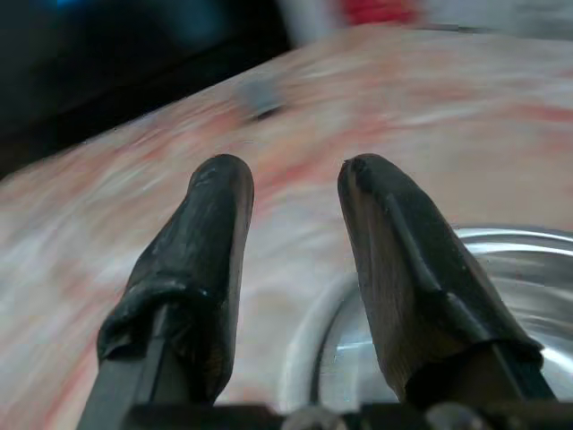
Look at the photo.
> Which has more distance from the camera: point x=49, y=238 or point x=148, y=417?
point x=49, y=238
